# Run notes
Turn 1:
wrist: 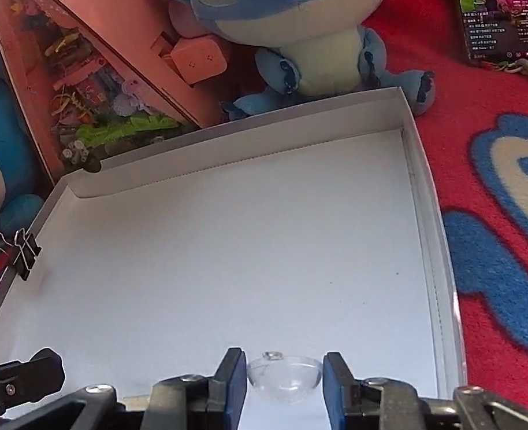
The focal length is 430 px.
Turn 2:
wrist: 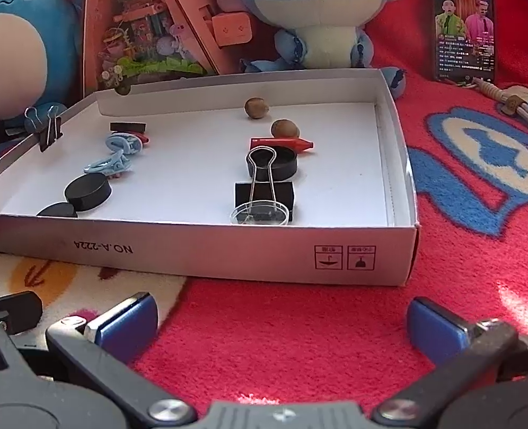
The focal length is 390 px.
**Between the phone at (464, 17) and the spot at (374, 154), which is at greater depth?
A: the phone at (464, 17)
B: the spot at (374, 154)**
A: the phone at (464, 17)

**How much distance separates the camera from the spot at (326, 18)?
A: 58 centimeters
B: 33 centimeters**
B: 33 centimeters

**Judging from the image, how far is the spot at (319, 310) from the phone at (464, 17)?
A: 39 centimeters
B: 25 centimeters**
A: 39 centimeters

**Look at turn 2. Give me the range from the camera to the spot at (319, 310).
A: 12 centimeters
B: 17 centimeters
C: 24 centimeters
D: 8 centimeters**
B: 17 centimeters

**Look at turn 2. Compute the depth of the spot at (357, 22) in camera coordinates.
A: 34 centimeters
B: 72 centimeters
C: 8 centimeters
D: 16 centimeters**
A: 34 centimeters

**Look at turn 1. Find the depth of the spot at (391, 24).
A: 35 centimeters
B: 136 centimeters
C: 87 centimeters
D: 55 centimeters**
A: 35 centimeters

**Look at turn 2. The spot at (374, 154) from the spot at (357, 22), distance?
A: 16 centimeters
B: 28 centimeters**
A: 16 centimeters

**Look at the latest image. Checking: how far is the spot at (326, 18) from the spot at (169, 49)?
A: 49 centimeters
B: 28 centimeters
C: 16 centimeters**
C: 16 centimeters

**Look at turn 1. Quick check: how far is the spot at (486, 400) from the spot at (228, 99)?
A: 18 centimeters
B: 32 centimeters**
B: 32 centimeters

